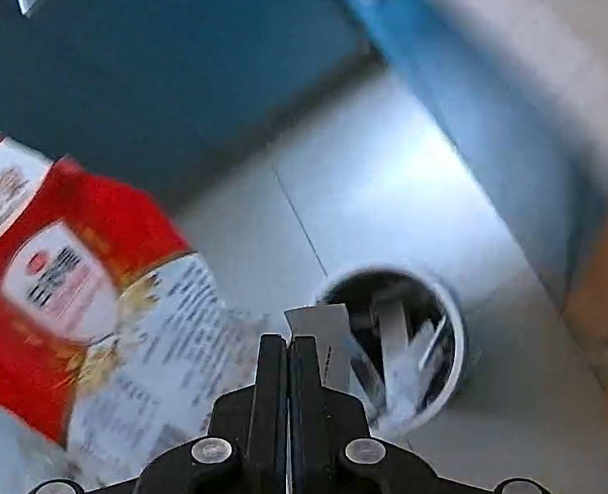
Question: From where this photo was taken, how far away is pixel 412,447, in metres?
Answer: I'd say 0.837 metres.

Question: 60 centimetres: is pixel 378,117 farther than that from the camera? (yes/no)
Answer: Yes

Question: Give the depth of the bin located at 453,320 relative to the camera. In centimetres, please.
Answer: Roughly 59.0 centimetres.

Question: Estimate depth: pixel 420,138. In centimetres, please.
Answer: The depth is 98.5 centimetres.

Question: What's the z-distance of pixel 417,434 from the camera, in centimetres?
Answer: 84.1 centimetres from the camera.

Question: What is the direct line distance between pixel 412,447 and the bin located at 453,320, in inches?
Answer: Best guess: 14.4 inches.

